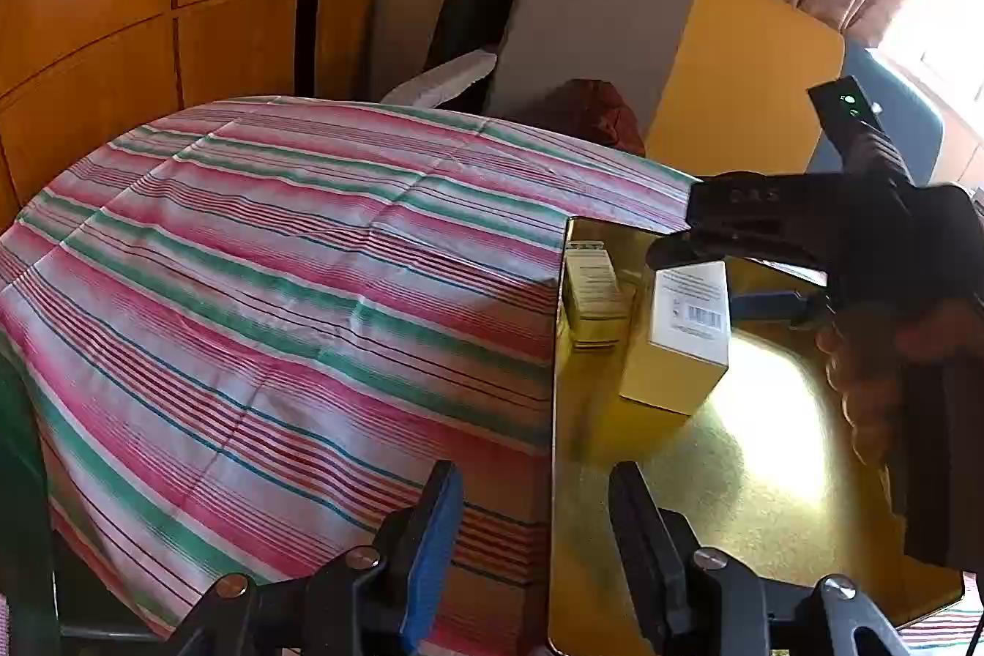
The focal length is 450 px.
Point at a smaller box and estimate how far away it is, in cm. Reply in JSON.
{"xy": [597, 299], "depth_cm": 27.2}
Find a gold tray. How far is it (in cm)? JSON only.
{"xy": [765, 523], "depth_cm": 22.8}
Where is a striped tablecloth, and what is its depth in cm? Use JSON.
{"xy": [267, 281], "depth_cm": 27.6}
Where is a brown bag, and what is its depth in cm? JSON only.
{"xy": [597, 109], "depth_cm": 81.6}
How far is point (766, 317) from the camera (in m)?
0.255
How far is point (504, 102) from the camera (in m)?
0.915
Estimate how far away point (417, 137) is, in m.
0.454
